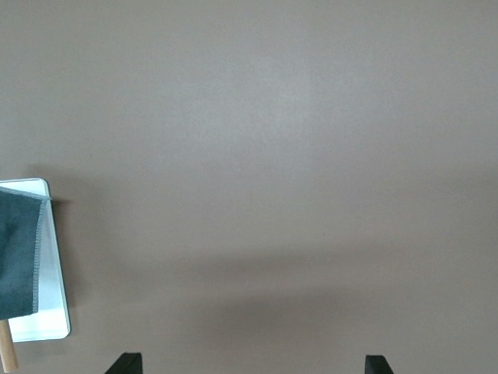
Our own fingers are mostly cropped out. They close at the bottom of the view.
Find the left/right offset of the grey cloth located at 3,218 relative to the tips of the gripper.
Close to 32.4 centimeters left.
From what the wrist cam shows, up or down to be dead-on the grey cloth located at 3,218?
Direction: up.
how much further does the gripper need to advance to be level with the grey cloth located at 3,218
It's 29.0 centimeters.
